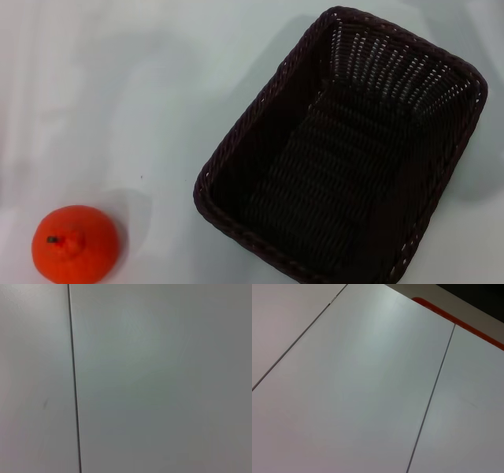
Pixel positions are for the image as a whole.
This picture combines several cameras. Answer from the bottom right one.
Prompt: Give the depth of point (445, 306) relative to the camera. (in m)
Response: Approx. 2.040 metres.

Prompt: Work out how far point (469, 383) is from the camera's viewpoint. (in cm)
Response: Approx. 71.6 centimetres.

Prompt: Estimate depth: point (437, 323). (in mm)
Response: Approx. 815 millimetres.

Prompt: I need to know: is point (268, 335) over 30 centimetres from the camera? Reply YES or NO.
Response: YES.

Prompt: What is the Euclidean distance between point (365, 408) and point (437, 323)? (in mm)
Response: Approx. 420 millimetres.

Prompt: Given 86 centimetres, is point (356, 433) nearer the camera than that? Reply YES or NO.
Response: YES.

